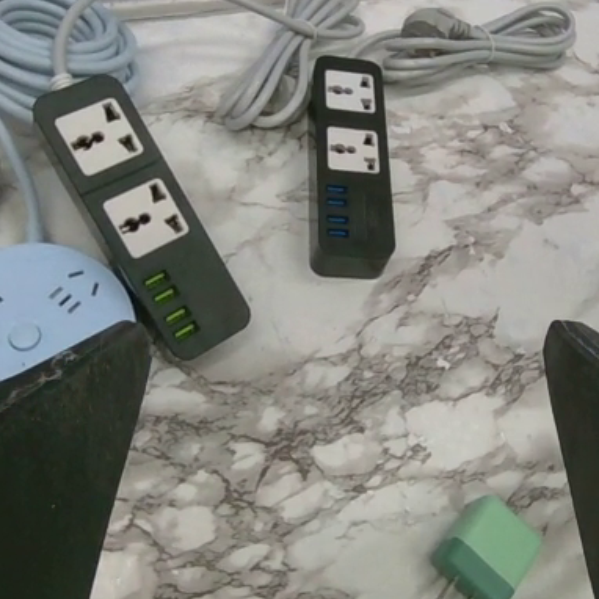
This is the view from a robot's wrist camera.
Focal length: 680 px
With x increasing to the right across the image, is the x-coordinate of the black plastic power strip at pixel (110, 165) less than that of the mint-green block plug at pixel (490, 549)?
yes
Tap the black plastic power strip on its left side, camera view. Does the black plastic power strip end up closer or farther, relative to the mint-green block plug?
closer
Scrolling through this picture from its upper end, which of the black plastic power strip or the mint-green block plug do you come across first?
the black plastic power strip
